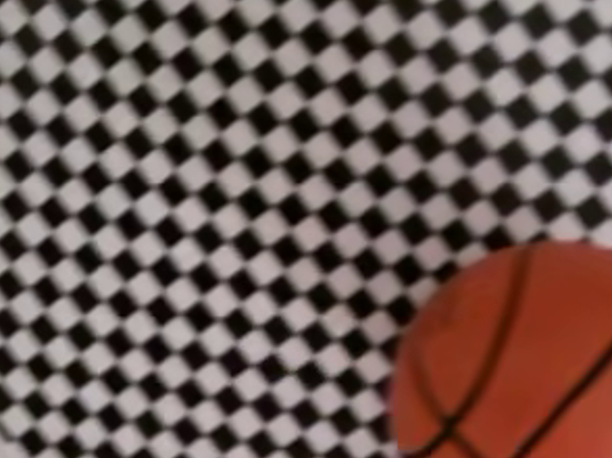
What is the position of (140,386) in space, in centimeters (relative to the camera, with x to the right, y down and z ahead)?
(-4.1, 3.9, 17.8)

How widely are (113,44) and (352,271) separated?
74mm

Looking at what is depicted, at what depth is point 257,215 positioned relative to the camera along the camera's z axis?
171 mm

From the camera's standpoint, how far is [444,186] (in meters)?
0.17

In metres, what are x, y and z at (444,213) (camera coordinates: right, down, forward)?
(0.032, -0.004, 0.165)

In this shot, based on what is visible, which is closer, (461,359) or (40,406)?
(461,359)

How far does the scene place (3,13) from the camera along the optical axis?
173mm

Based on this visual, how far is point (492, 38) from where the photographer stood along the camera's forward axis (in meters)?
0.16

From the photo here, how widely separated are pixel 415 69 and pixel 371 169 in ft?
0.08

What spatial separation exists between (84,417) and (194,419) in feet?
0.09

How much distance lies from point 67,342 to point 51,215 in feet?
0.10

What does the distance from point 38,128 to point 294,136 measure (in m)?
0.06

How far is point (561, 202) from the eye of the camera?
0.16 m

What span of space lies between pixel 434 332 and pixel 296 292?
5.1cm

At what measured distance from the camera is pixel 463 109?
16.3cm

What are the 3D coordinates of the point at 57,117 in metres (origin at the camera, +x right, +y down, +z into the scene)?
(-0.057, -0.025, 0.174)

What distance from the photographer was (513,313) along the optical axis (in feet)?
0.39

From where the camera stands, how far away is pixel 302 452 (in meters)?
0.17

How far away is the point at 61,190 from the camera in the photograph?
175 mm
